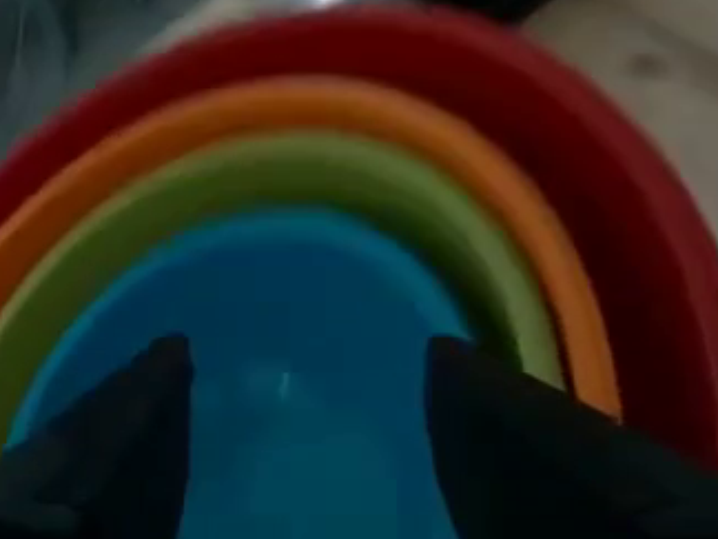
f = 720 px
Input: What's the extra depth of the green bowl at column 278, row 185 beyond the spot at column 570, row 387 in cm? Answer in a sentence.
Output: Along the optical axis, the green bowl at column 278, row 185 is offset behind the spot at column 570, row 387 by 6.2 centimeters.
Input: how far between the spot at column 136, row 466 and the blue bowl at column 309, row 451
In cm, please. Answer in a sentence.
Output: The spot at column 136, row 466 and the blue bowl at column 309, row 451 sit about 14.0 centimeters from each other.
Input: distance from camera to the spot at column 395, row 165 in cm? Answer in a sentence.
Output: From where the picture was taken, the spot at column 395, row 165 is about 17.9 centimeters away.
Input: Work out how far the spot at column 601, row 220 is from the camera's viewpoint. In cm, please. Answer in a sentence.
Output: The spot at column 601, row 220 sits 15.0 centimeters from the camera.
Input: depth of the orange bowl at column 204, row 114
In cm, please. Answer in a sentence.
Output: The camera is separated from the orange bowl at column 204, row 114 by 20.5 centimeters.
Input: Is the blue bowl at column 309, row 451 at less than 50 centimeters from the camera?
Output: Yes.
